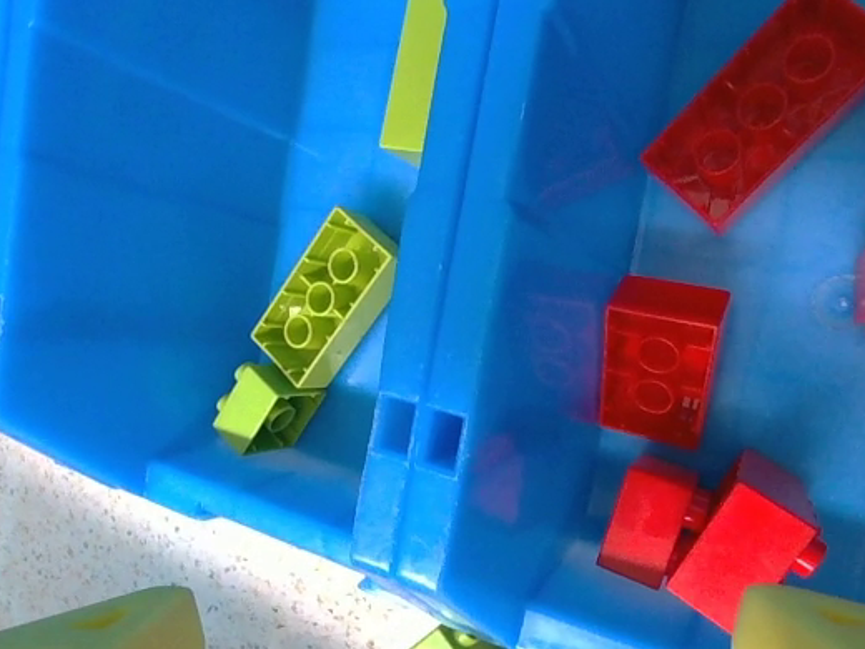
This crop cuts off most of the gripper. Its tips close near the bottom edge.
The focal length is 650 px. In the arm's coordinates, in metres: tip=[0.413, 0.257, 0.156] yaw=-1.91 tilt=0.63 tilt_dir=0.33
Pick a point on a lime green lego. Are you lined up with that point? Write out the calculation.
Lime green lego: pixel (326, 307)
Going straight down, the gripper lands at: (617, 501)
Gap right in the image ≈ -0.116 m
Gap up in the image ≈ 0.066 m
Image right, in the arm's axes = (cos(yaw), sin(yaw)) = (cos(-1.91), sin(-1.91)) = (-0.333, -0.943)
Image up, in the arm's axes = (-sin(yaw), cos(yaw)) = (0.943, -0.333)
Move = gap right × image right + gap up × image up = -0.116 × (-0.333, -0.943) + 0.066 × (0.943, -0.333) = (0.101, 0.087) m
Goal = tip + move = (0.413, 0.257) + (0.101, 0.087) = (0.514, 0.344) m
Length of the move = √(0.101² + 0.087²) = 0.133 m
Lined up (within 0.02 m)? 0.133 ≥ 0.02, so no
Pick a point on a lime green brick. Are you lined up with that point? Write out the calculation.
Lime green brick: pixel (426, 12)
Going straight down, the gripper lands at: (617, 501)
Gap right in the image ≈ -0.060 m
Gap up in the image ≈ 0.158 m
Image right, in the arm's axes = (cos(yaw), sin(yaw)) = (cos(-1.91), sin(-1.91)) = (-0.333, -0.943)
Image up, in the arm's axes = (-sin(yaw), cos(yaw)) = (0.943, -0.333)
Move = gap right × image right + gap up × image up = -0.060 × (-0.333, -0.943) + 0.158 × (0.943, -0.333) = (0.169, 0.004) m
Goal = tip + move = (0.413, 0.257) + (0.169, 0.004) = (0.582, 0.261) m
Length of the move = √(0.169² + 0.004²) = 0.169 m
Lined up (within 0.02 m)? 0.169 ≥ 0.02, so no
